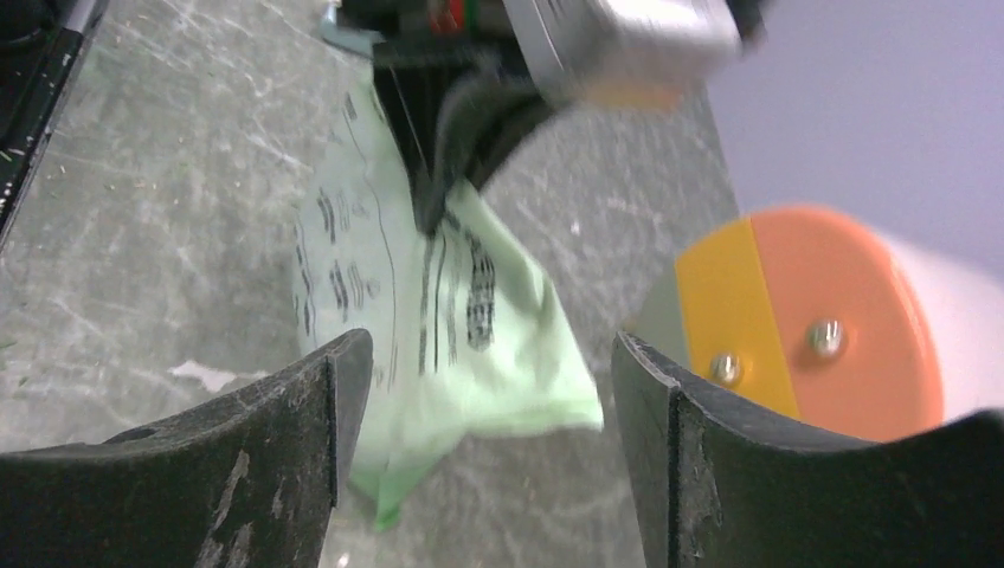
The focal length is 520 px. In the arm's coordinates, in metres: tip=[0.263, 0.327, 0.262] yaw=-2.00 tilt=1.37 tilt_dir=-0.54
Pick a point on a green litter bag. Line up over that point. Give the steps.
Green litter bag: pixel (478, 366)
Where the gripper would land: (431, 388)
Offset right in the image: about 0.012 m
Offset up in the image: about 0.007 m
Image right, in the arm's axes = (cos(yaw), sin(yaw)) = (cos(-2.00), sin(-2.00)) = (-0.416, -0.909)
Image up, in the arm's axes = (-sin(yaw), cos(yaw)) = (0.909, -0.416)
Move = offset right * image right + offset up * image up = 0.012 * (-0.416, -0.909) + 0.007 * (0.909, -0.416) = (0.001, -0.014) m
Goal = tip + move = (0.263, 0.327) + (0.001, -0.014) = (0.264, 0.313) m
Distance to move = sqrt(0.001^2 + (-0.014)^2) = 0.014 m
Lined up to begin with (within 0.02 m)? 0.014 < 0.02, so yes
